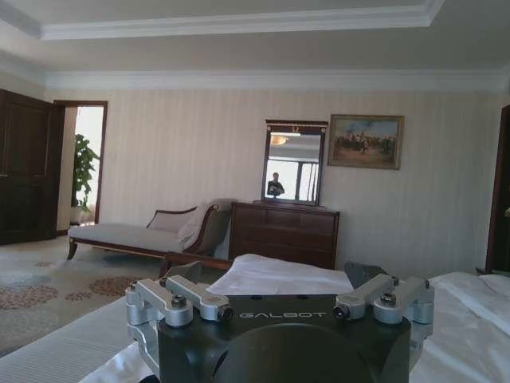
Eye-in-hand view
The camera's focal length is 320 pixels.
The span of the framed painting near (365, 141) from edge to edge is 0.77 m.
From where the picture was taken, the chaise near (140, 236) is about 3.54 m away.
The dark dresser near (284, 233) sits 3.30 m from the camera.
